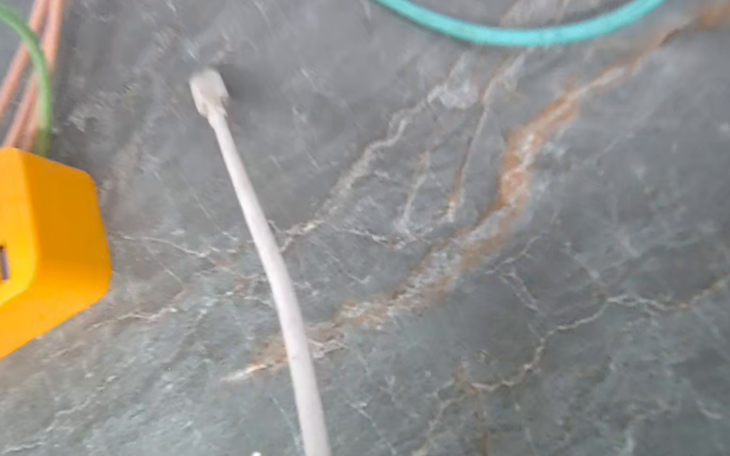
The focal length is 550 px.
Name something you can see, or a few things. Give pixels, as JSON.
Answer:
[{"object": "thin white cable", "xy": [281, 288]}]

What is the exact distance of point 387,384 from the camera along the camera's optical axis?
14.6cm

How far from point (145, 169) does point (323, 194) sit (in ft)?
0.232

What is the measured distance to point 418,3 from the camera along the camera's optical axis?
16.2 centimetres

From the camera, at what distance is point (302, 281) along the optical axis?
0.523 feet

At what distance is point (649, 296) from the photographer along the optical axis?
0.130 metres

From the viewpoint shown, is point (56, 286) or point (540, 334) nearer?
point (540, 334)

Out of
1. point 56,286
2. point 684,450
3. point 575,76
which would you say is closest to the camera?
point 684,450

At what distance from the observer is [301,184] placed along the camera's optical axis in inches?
6.50

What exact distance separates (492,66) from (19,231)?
0.487 ft

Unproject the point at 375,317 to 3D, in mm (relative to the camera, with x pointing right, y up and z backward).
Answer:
(2, -23, -150)

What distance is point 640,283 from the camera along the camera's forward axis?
0.430 ft

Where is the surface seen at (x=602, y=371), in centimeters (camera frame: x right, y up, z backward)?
(5.4, -3.1, -13.0)

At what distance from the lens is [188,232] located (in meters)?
0.176

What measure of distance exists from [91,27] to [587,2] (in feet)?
0.592

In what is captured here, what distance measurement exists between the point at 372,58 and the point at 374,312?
71 mm

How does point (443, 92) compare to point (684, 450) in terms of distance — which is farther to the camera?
point (443, 92)

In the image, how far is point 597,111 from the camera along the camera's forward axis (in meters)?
0.141
